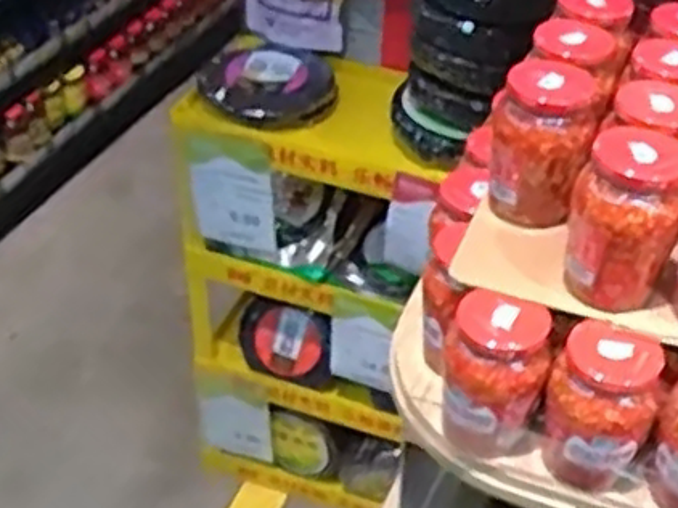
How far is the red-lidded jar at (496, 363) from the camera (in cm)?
72.1
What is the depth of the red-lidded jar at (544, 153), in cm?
75.5
